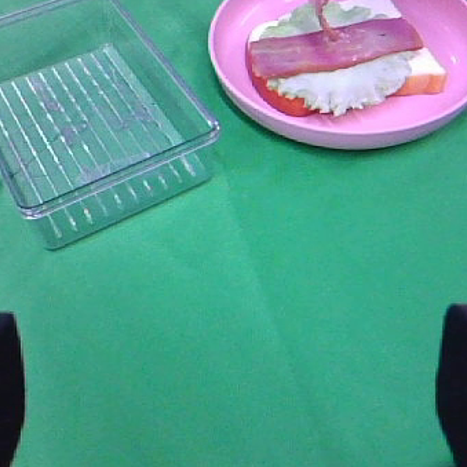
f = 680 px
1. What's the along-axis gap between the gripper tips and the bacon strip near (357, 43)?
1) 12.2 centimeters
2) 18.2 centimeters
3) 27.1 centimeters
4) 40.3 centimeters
4
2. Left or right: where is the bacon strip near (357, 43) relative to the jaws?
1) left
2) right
2
